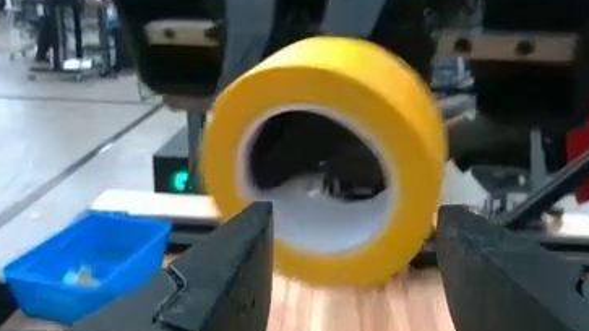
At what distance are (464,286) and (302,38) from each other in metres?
0.124

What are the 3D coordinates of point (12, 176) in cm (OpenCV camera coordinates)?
(-167.0, 6.1, 314.9)

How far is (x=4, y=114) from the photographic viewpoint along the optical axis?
14.404 ft

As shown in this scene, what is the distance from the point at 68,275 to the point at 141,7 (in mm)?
483

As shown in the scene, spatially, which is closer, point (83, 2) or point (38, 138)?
point (38, 138)

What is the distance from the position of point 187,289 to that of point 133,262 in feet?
1.702

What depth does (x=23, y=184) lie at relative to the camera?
3.048m

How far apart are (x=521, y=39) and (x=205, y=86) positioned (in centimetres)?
13.1

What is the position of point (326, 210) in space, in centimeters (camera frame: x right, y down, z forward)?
(0.9, 1.2, 14.6)

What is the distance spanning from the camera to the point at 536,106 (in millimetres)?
185

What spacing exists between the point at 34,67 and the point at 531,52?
5.810 m

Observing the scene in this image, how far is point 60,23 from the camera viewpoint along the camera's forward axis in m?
4.941

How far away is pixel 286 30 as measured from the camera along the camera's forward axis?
0.186 meters

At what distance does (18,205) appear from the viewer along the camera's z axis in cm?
278.9

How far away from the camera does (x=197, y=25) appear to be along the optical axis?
0.214 metres

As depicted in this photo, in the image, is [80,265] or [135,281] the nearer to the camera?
[135,281]

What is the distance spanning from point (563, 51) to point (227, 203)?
12.0cm

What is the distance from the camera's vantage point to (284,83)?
11.7cm

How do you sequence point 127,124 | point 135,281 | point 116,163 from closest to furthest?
point 135,281
point 116,163
point 127,124

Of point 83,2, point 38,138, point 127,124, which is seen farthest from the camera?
point 83,2

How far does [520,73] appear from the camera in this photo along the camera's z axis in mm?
184

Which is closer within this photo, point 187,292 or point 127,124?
point 187,292

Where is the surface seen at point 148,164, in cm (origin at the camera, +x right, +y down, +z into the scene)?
(-94.5, -0.7, 344.2)
